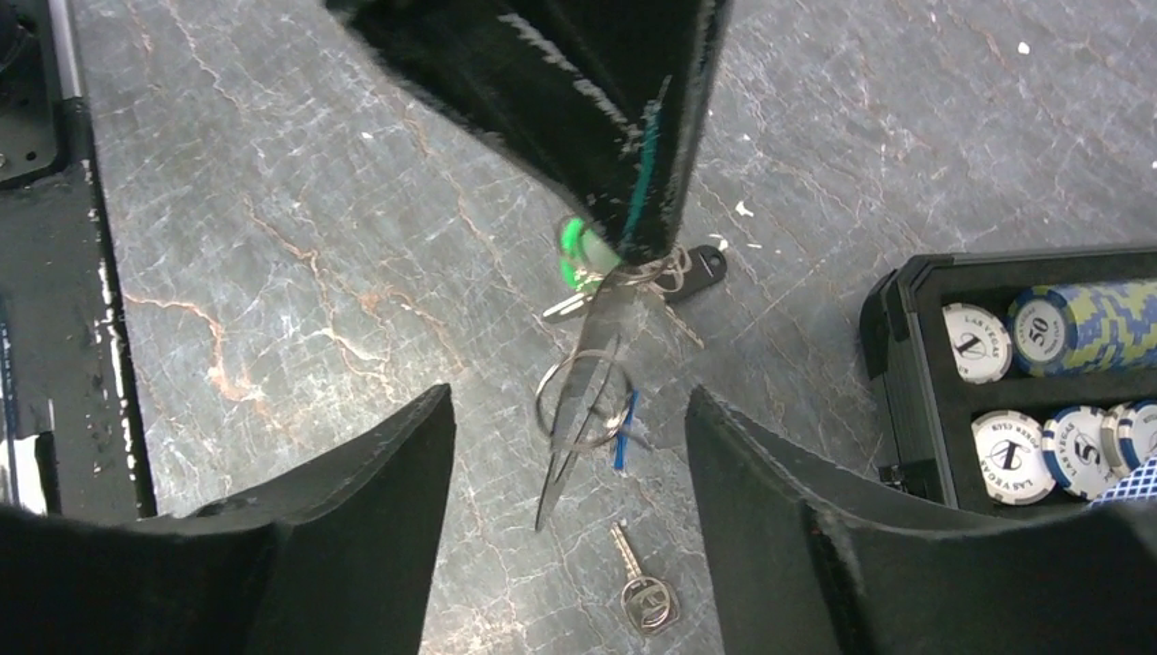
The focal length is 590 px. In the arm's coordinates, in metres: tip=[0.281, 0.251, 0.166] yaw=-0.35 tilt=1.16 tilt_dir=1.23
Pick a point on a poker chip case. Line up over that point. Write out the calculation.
Poker chip case: pixel (929, 403)
Spot straight below the gripper: (579, 445)
Gap right in the image ~ 0.146 m
Gap up in the image ~ 0.011 m
Image right, in the arm's axes = (cos(yaw), sin(yaw)) = (cos(-0.35), sin(-0.35)) = (0.939, -0.343)
Image up, in the arm's axes = (-sin(yaw), cos(yaw)) = (0.343, 0.939)
Move = gap right * image right + gap up * image up = 0.146 * (0.939, -0.343) + 0.011 * (0.343, 0.939) = (0.141, -0.040) m
New position = tip + move = (0.281, 0.251) + (0.141, -0.040) = (0.422, 0.211) m
Length of the move = sqrt(0.141**2 + (-0.040)**2) = 0.147 m
Lined up to begin with (within 0.02 m)? 0.147 >= 0.02, so no
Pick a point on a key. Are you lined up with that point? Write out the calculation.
Key: pixel (648, 601)
Spot straight below the gripper: (579, 445)
Gap right in the image ~ 0.032 m
Gap up in the image ~ -0.074 m
Image right, in the arm's axes = (cos(yaw), sin(yaw)) = (cos(-0.35), sin(-0.35)) = (0.939, -0.343)
Image up, in the arm's axes = (-sin(yaw), cos(yaw)) = (0.343, 0.939)
Move = gap right * image right + gap up * image up = 0.032 * (0.939, -0.343) + (-0.074) * (0.343, 0.939) = (0.005, -0.080) m
New position = tip + move = (0.281, 0.251) + (0.005, -0.080) = (0.286, 0.171) m
Length of the move = sqrt(0.005**2 + (-0.080)**2) = 0.080 m
Lined up (within 0.02 m)? 0.080 >= 0.02, so no
